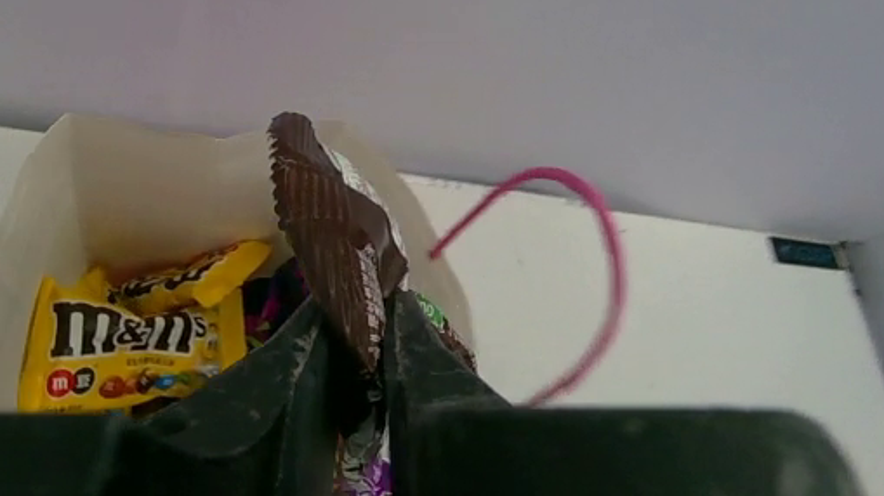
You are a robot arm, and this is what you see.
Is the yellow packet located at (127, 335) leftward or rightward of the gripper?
left
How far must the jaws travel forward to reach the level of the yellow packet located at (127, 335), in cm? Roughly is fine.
around 8 cm
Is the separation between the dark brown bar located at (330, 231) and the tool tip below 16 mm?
no
